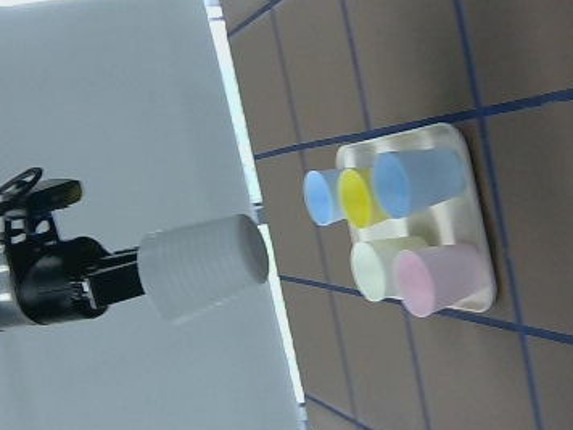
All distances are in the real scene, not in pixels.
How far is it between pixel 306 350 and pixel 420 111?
640 millimetres

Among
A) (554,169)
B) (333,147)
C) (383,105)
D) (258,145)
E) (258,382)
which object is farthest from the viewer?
(258,382)

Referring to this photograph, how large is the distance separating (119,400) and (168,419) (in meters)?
0.129

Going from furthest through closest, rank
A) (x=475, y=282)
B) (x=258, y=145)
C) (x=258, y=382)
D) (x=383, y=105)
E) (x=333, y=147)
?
1. (x=258, y=382)
2. (x=258, y=145)
3. (x=333, y=147)
4. (x=383, y=105)
5. (x=475, y=282)

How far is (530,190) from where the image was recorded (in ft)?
2.589

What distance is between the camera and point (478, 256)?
86.2cm

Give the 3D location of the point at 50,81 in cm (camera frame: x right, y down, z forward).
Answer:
(-55.6, -31.5, 173.9)

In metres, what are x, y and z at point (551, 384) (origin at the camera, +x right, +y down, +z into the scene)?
(0.291, 0.186, 0.828)

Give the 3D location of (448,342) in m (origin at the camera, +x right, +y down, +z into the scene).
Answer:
(0.211, 0.166, 0.979)

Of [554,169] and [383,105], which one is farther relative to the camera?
[383,105]

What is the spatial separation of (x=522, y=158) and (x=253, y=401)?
4.164 ft

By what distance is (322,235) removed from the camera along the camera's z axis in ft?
4.087

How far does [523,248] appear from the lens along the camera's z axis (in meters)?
0.819

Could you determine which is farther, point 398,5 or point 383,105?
point 383,105

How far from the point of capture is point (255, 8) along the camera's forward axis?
1.313 m

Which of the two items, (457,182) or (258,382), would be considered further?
(258,382)

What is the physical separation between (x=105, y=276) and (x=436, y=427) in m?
0.614

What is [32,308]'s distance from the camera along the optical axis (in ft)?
2.120

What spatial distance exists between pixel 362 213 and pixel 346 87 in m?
0.233

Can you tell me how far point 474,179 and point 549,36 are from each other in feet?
0.644

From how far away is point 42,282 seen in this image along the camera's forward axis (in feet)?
2.094

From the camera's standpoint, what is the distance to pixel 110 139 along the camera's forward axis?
1.785 meters

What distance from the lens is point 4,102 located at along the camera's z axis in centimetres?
170.8
